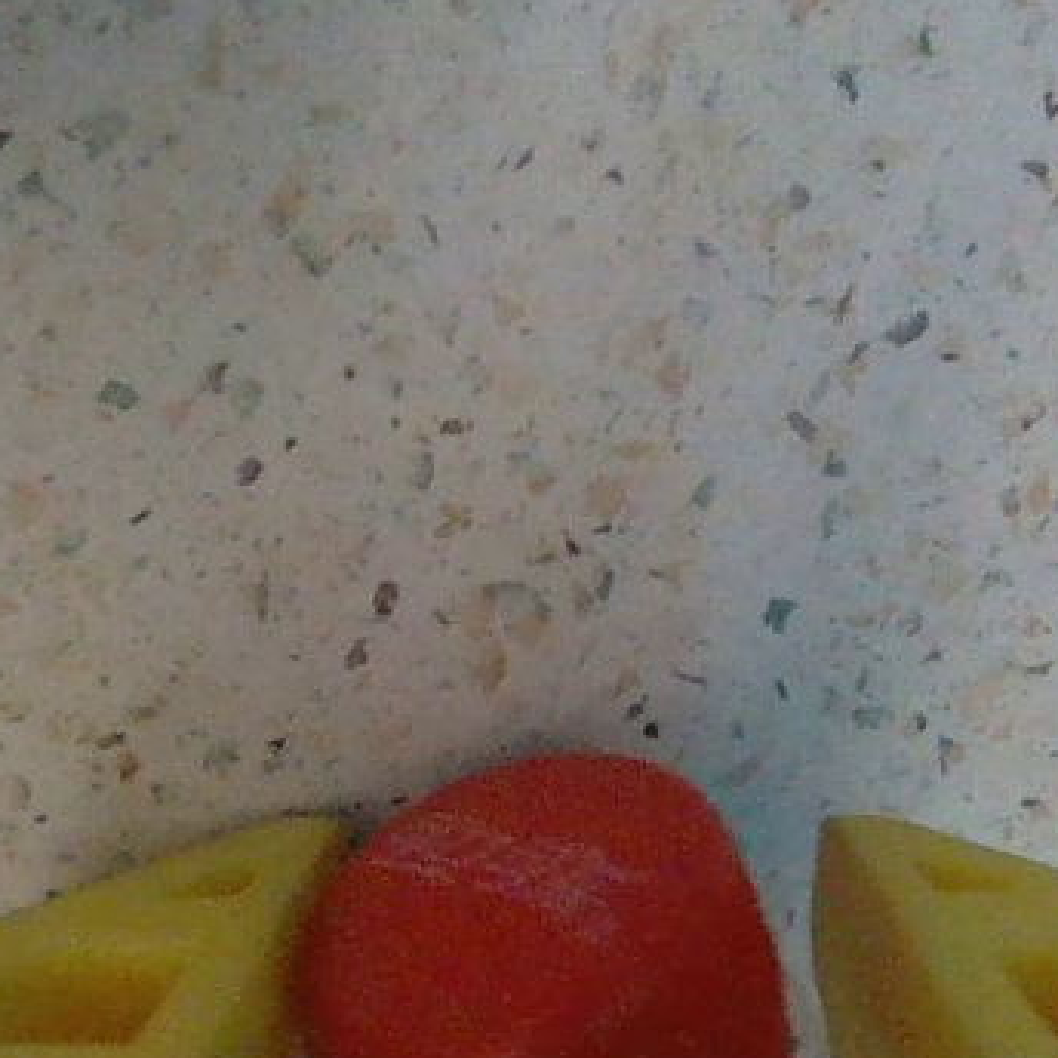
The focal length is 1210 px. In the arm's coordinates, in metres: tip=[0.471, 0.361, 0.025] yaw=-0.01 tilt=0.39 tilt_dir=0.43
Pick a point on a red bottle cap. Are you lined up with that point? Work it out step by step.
Red bottle cap: pixel (542, 961)
Going straight down, the gripper lands at: (582, 874)
Offset right in the image ≈ -0.010 m
Offset up in the image ≈ 0.012 m (as if seen from straight overhead; perspective puts the point's pixel below the landing spot)
Image right, in the arm's axes = (cos(yaw), sin(yaw)) = (cos(-0.01), sin(-0.01)) = (1.000, -0.010)
Image up, in the arm's axes = (-sin(yaw), cos(yaw)) = (0.010, 1.000)
Move = offset right * image right + offset up * image up = -0.010 * (1.000, -0.010) + 0.012 * (0.010, 1.000) = (-0.010, 0.012) m
Goal = tip + move = (0.471, 0.361) + (-0.010, 0.012) = (0.461, 0.373) m
Length of the move = sqrt((-0.010)^2 + 0.012^2) = 0.016 m
Lined up (within 0.02 m)? 0.016 < 0.02, so yes
